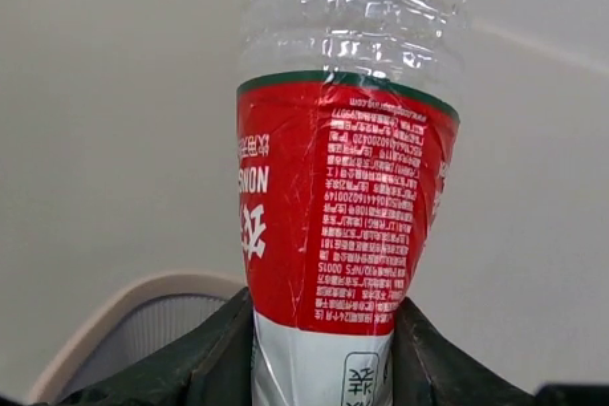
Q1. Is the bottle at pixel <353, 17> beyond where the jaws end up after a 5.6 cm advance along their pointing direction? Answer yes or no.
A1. no

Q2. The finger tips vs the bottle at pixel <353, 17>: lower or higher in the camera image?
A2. lower

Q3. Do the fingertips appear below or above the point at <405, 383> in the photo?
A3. above

